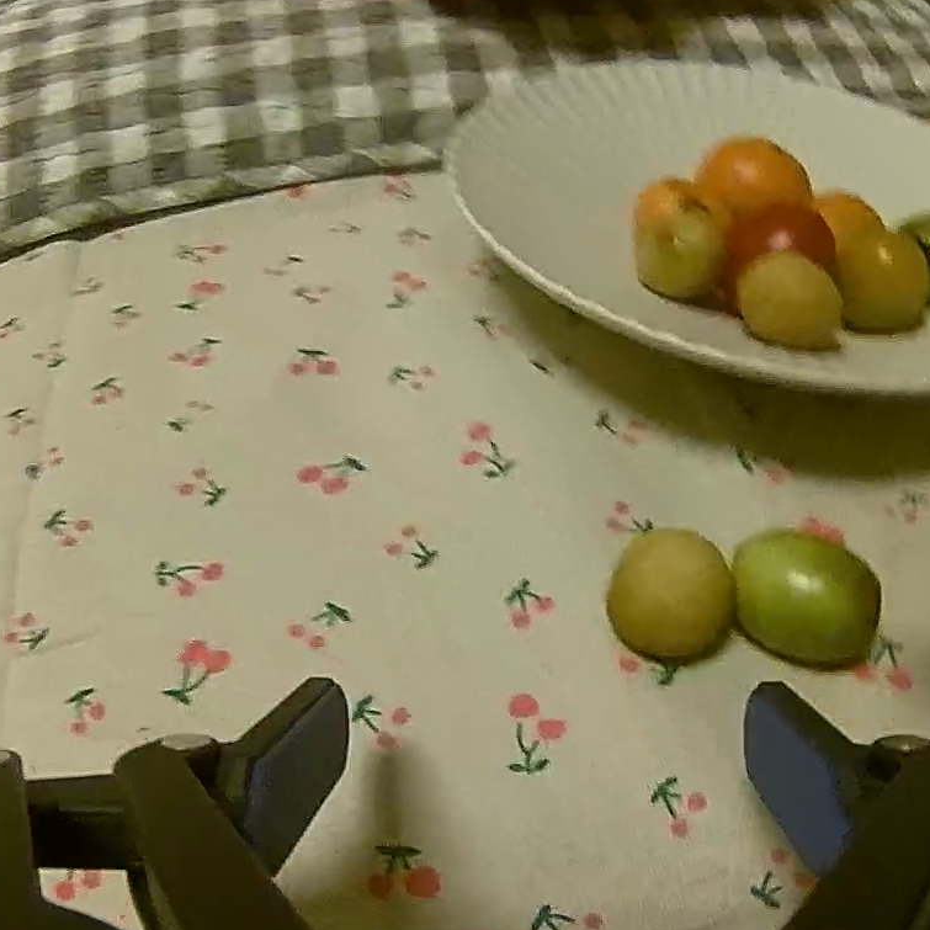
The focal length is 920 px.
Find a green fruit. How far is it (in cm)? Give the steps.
Position in the image: (807, 598)
Endpoints: (792, 664), (816, 533)
Size in pixels = √((816 − 792)² + (664 − 533)²) = 133 px
Real size ≈ 2.9 cm
Depth = focal length × real size / size in pixels = 920 × 2.9 / 133 = 20.1 cm
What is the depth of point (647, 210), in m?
0.277
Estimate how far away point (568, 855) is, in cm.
16.5
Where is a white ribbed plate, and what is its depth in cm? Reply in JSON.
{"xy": [561, 173], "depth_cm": 30.2}
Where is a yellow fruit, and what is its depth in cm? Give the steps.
Position in the image: (668, 594)
Endpoints: (670, 529), (670, 665)
Size in pixels = 665 − 529 = 136 px
Real size ≈ 2.9 cm
Depth = focal length × real size / size in pixels = 920 × 2.9 / 136 = 19.6 cm
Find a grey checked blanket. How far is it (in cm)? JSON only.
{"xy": [129, 62], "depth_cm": 32.2}
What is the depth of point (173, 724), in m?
0.182
